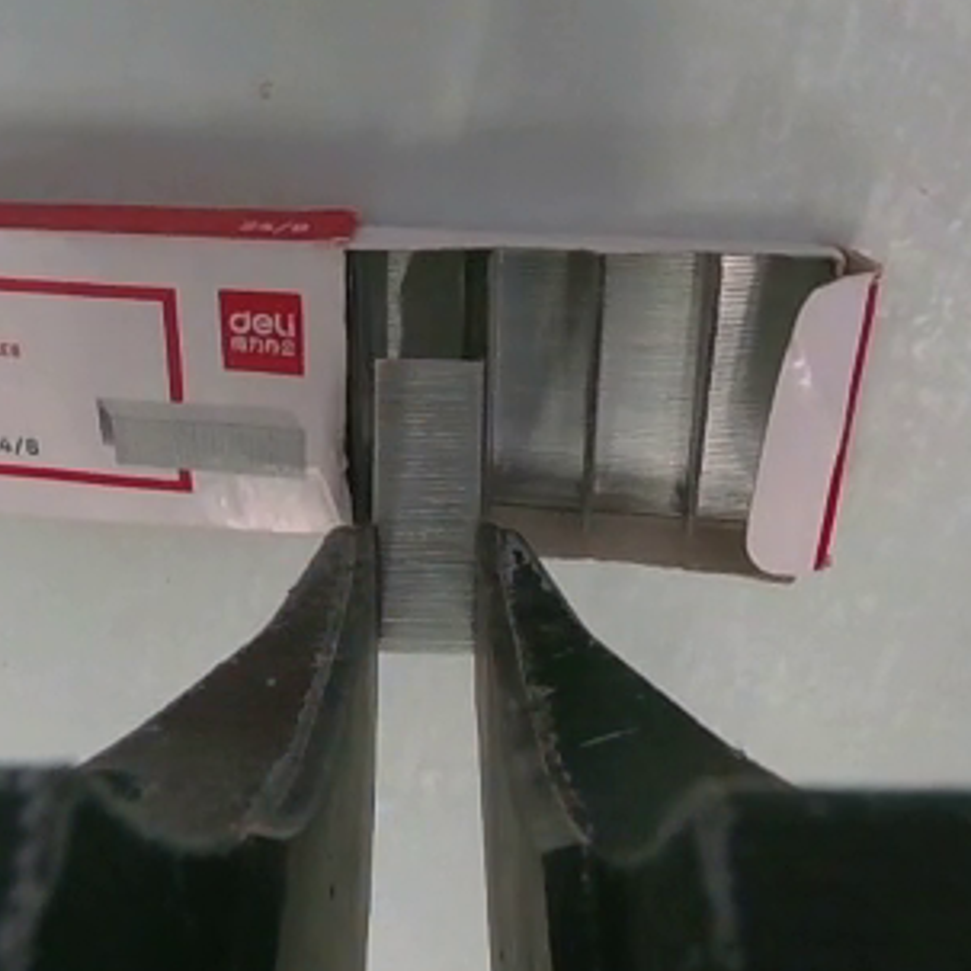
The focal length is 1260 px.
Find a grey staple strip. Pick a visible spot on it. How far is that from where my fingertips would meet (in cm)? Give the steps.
Where the fingertips would meet: at (430, 555), depth ≈ 14.9 cm
Grey staple strip: at (431, 402), depth ≈ 14.6 cm
Ahead = object depth − fingertip depth = 14.6 − 14.9 = -0.3 cm
Right of the fingertips ≈ 0.0 cm
Down from the fingertips ≈ -1.8 cm
Straight-line distance = √(ahead² + right² + down²) = √((-0.3)² + 0.0² + (-1.8)²) = 1.8 cm
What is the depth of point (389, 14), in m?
0.139
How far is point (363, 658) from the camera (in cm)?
10.6
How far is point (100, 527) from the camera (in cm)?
17.4
